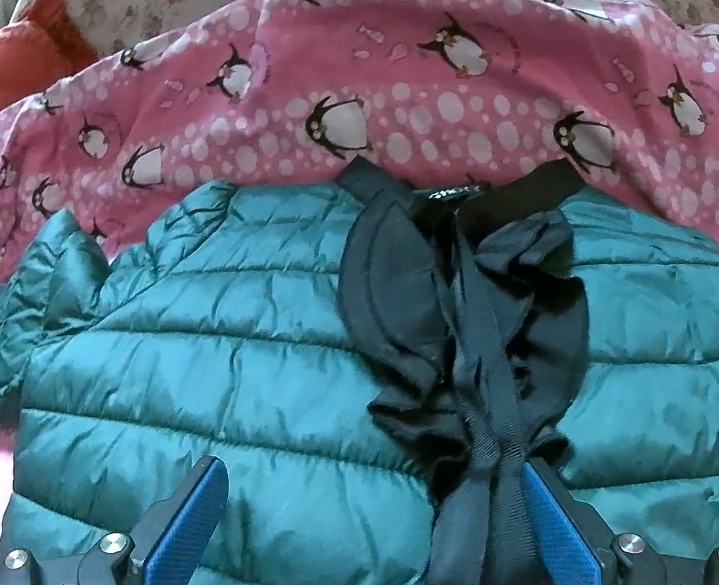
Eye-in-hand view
the depth at the pink penguin blanket located at (361, 92) (centimeters)? No need to be exact. Approx. 28 cm.
Length of the straight line joining the surface at (396, 19) and the dark green quilted puffer jacket located at (249, 387) (centimeters)? No need to be exact. Approx. 28 cm.
How far away does the surface at (396, 19) sit from the point where this was shot (centimeters)? No need to be exact. Approx. 24 cm.
How far is the pink penguin blanket located at (361, 92) located from the surface at (128, 115) (centimeters)? No need to be exact. Approx. 23 cm.
Find the distance between the dark green quilted puffer jacket located at (249, 387) and the camera. (Unit: centimeters) No need to be exact. Approx. 15 cm.
Let me know whether the surface at (564, 321) is farther from the camera than 9 cm. Yes.
